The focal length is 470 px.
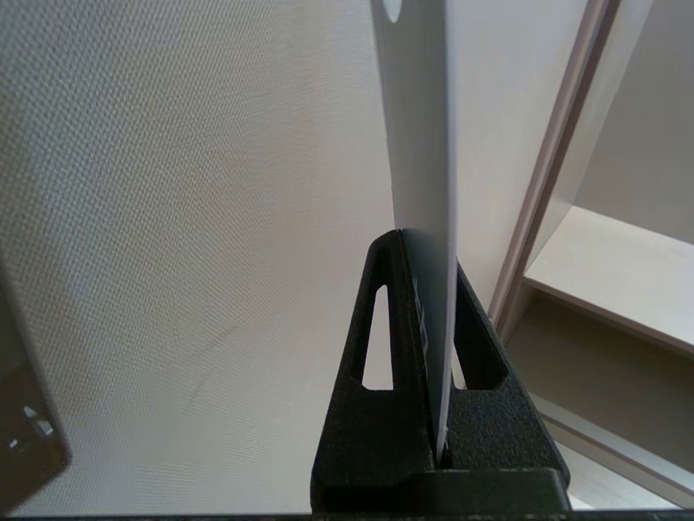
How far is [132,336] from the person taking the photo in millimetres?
166

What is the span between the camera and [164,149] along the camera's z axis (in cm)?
14.9

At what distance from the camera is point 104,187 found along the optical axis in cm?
13.6

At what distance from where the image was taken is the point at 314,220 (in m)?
0.24

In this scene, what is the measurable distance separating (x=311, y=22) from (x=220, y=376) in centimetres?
16.0

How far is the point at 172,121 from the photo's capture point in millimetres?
148

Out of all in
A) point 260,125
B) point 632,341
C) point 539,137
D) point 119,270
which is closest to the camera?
point 119,270

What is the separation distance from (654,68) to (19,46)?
1.26m

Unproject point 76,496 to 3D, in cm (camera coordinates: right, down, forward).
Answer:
(-9.7, 8.5, 17.0)

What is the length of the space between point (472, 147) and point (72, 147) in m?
0.39

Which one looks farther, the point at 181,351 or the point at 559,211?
the point at 559,211

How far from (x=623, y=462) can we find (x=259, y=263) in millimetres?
1154

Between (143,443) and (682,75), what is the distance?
1.25m

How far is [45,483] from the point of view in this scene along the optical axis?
0.15m

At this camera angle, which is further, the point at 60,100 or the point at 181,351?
the point at 181,351

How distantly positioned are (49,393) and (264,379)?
0.13 m

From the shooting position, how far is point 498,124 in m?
0.50

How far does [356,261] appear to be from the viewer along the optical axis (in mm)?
309

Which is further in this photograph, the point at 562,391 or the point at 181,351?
the point at 562,391

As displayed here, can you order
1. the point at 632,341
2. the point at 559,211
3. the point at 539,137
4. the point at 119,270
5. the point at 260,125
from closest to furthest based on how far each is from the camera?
the point at 119,270 → the point at 260,125 → the point at 539,137 → the point at 559,211 → the point at 632,341

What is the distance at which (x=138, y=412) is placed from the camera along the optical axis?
183mm

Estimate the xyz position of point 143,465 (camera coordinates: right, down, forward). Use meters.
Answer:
(-0.085, 0.086, 0.196)

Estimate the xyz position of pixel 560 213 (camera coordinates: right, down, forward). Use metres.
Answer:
(0.514, -0.113, 1.106)
